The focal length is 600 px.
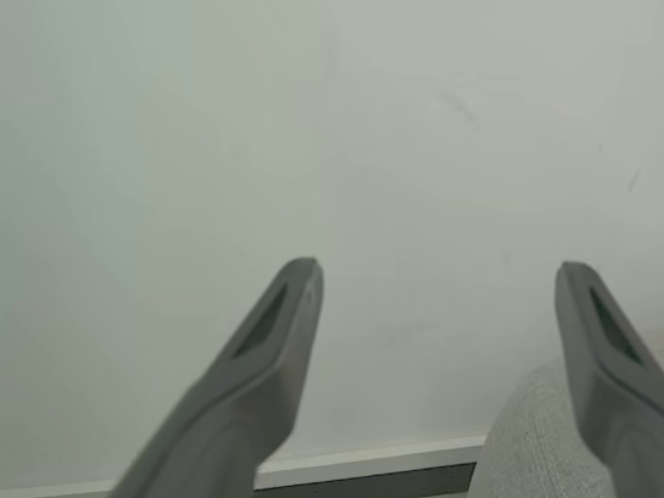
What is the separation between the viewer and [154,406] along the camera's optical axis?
0.642 metres

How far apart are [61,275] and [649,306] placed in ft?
1.833

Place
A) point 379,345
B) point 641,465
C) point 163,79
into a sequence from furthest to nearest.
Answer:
point 379,345, point 163,79, point 641,465

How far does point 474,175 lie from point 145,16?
0.292m

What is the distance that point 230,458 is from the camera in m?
0.079

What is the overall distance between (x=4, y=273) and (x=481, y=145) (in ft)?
1.444

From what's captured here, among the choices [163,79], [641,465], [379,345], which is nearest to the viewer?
[641,465]

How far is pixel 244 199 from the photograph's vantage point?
1.788 feet

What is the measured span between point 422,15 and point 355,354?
325 mm

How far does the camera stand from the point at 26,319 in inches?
23.98

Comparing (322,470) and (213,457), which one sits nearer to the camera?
(213,457)

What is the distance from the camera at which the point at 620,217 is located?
52.1 centimetres

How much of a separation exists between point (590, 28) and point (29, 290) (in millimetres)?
544

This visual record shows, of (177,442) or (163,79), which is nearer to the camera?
(177,442)

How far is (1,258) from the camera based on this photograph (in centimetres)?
58.4

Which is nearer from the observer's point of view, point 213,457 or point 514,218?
point 213,457

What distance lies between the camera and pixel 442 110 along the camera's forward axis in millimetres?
498

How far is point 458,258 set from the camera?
0.552m

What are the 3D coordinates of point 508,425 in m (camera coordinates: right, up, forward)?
(0.098, -0.099, 0.323)

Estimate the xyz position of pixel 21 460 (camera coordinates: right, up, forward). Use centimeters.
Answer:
(-31.6, -21.8, 67.9)

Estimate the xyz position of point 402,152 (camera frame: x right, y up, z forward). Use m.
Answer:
(0.061, 0.084, 0.515)

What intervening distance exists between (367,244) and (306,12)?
0.666 feet

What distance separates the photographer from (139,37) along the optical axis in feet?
1.631
